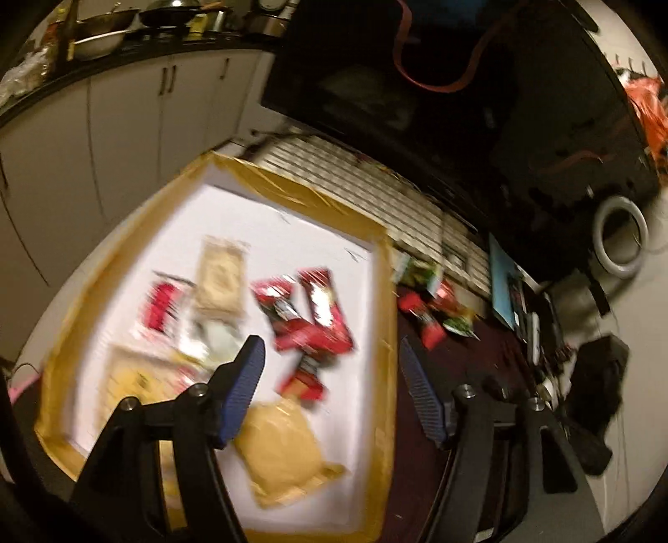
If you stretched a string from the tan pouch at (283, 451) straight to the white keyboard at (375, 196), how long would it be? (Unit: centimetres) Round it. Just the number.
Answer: 32
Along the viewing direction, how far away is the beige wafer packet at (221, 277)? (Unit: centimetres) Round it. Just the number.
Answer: 18
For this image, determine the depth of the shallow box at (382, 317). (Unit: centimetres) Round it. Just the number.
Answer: 23
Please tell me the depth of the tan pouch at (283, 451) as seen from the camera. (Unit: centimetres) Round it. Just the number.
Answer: 13
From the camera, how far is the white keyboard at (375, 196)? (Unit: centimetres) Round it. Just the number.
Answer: 34
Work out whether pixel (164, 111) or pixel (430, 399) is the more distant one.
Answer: pixel (164, 111)
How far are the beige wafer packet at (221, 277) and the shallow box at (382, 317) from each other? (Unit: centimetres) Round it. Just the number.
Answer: 14
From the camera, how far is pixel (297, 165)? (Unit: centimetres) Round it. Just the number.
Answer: 31
